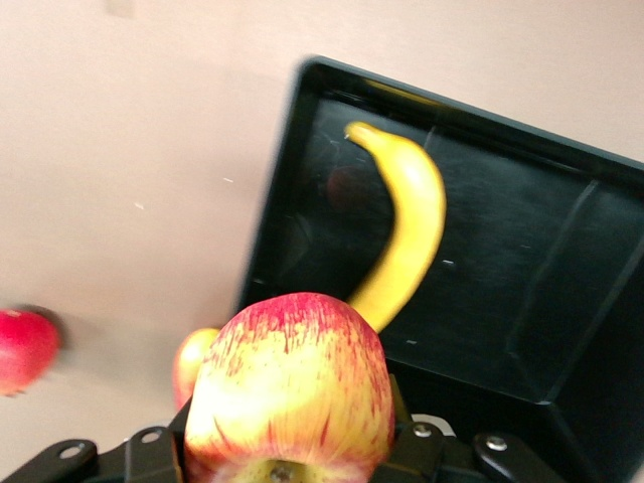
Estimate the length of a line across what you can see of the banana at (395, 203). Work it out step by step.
Physical span ≈ 14.4 cm
Opposite edges: (395, 135), (397, 312)
Apparent span = √((397 − 395)² + (312 − 135)²) = 177 px
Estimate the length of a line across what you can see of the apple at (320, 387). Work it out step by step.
Physical span ≈ 5.7 cm
Opposite edges: (195, 387), (389, 387)
Apparent span = 389 − 195 = 194 px
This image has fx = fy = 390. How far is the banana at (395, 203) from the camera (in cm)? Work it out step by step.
Depth = focal length × physical span ÷ apparent span = 390 × 14.4 ÷ 177 = 31.7 cm
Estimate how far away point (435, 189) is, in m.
0.295
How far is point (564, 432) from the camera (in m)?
0.355
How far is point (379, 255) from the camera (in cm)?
35.1
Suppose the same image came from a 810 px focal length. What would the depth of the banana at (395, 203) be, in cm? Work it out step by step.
Depth = focal length × physical span ÷ apparent span = 810 × 14.4 ÷ 177 = 65.9 cm
